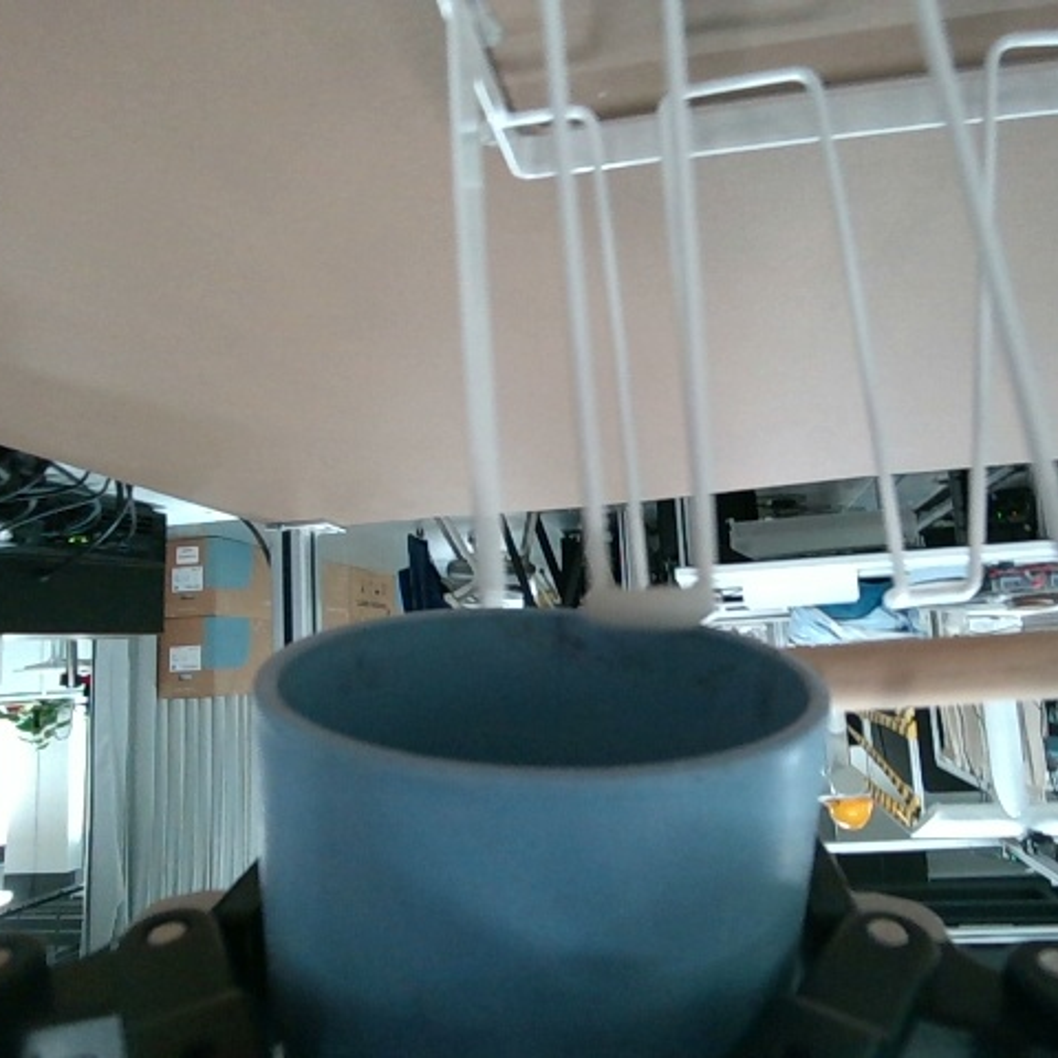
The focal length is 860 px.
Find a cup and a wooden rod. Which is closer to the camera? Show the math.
Cup: pixel (536, 840), depth ≈ 8.2 cm
Wooden rod: pixel (1041, 662), depth ≈ 16.2 cm
Depths: 8.2 < 16.2
Answer: cup
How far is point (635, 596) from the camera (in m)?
0.140
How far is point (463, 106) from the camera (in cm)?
24.8
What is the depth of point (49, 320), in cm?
38.3
